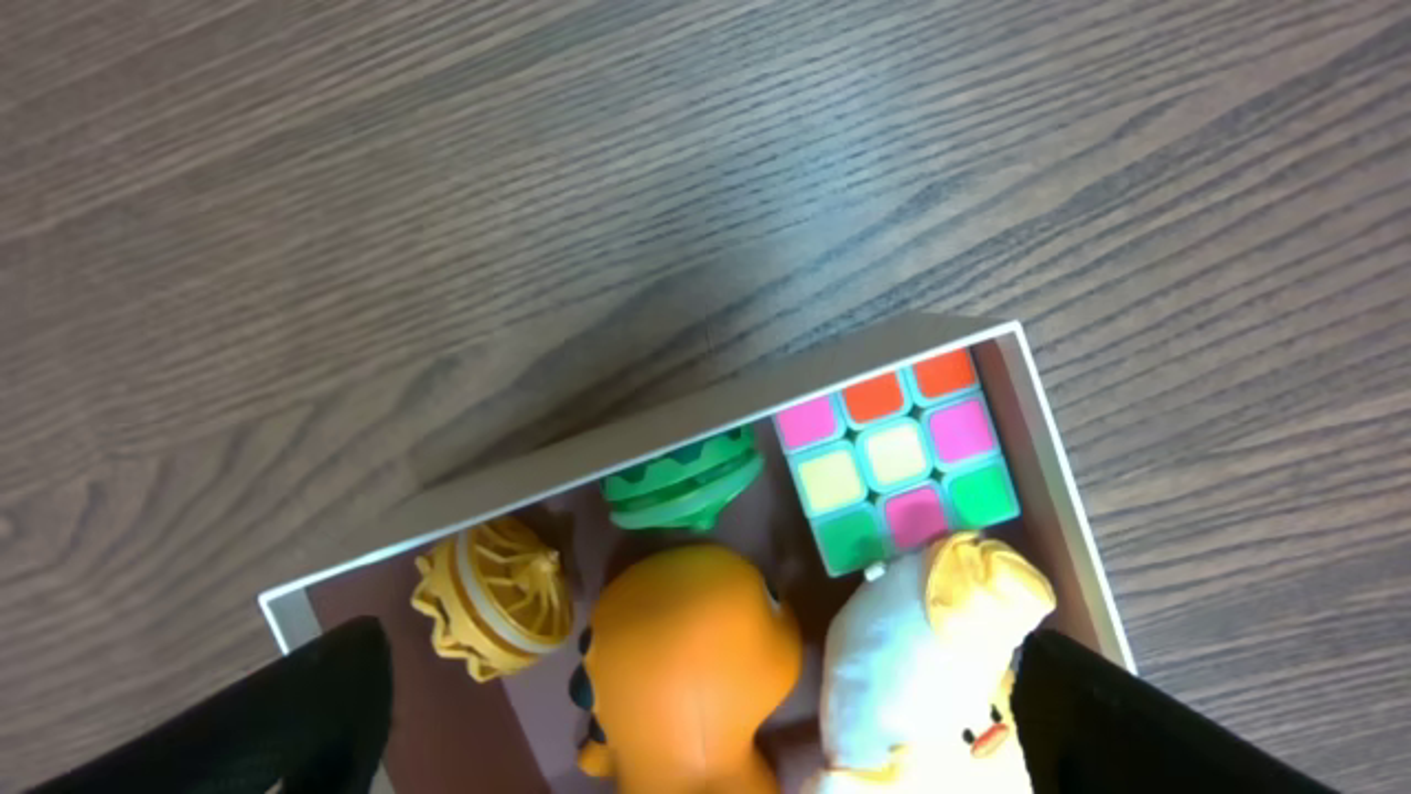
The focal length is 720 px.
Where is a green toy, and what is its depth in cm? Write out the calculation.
Position in the image: (673, 492)
Opposite edges: (614, 518), (761, 465)
Size in pixels = √((761 - 614)² + (518 - 465)²) = 156 px
Real size ≈ 4.6 cm
Depth = focal length × real size / size in pixels = 720 × 4.6 / 156 = 21.2 cm
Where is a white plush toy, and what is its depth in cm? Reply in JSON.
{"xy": [929, 629], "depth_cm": 18.2}
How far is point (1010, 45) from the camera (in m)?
0.23
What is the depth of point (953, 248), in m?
0.24
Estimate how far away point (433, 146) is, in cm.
24.4
